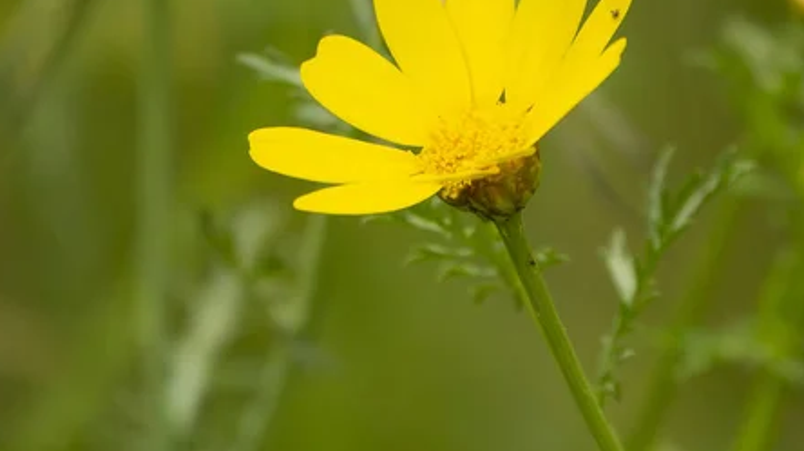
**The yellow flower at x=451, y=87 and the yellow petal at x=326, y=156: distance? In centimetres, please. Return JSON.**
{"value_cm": 2.0}

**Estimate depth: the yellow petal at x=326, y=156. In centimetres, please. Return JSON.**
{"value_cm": 25.2}

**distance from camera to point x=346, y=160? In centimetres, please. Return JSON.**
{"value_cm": 25.3}

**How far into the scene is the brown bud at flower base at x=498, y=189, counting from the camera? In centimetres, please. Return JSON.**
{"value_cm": 24.3}

